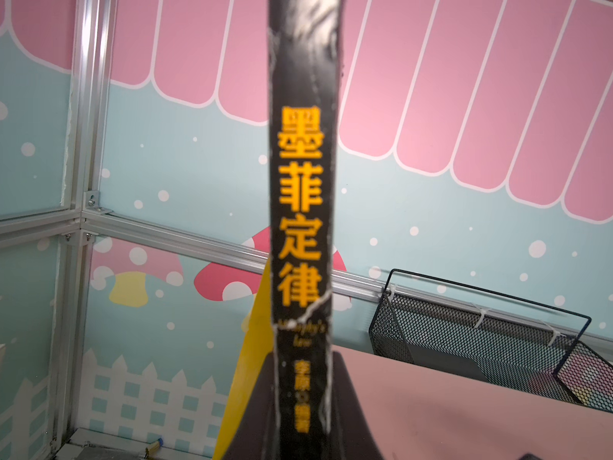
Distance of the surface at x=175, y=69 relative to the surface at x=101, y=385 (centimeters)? 58.8 centimeters
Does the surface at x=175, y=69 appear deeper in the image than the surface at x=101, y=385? nope
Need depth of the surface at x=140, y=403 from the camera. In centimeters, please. 53.2 centimeters
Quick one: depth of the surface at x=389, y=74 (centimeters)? 42.3 centimeters
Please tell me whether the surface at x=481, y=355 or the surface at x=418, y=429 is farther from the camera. the surface at x=481, y=355
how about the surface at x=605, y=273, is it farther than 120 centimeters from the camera nope
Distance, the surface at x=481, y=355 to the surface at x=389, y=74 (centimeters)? 50.3 centimeters
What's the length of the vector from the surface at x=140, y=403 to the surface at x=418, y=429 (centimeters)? 56.5 centimeters
